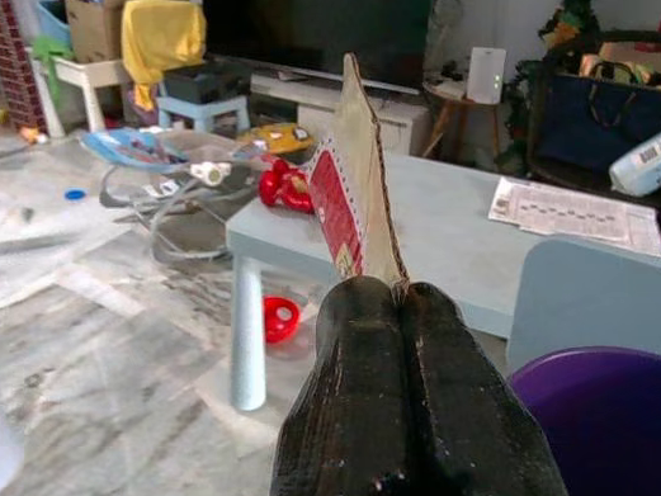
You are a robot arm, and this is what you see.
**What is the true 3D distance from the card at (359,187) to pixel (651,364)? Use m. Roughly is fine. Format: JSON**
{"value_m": 0.45}

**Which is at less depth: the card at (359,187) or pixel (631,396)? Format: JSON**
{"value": "card at (359,187)"}

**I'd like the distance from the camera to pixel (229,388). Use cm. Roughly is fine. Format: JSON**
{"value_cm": 116}

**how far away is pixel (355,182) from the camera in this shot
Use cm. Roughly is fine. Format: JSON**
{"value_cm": 14}

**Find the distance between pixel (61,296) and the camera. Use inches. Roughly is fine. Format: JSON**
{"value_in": 56}

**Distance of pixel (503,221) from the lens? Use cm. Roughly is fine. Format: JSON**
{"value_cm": 95}

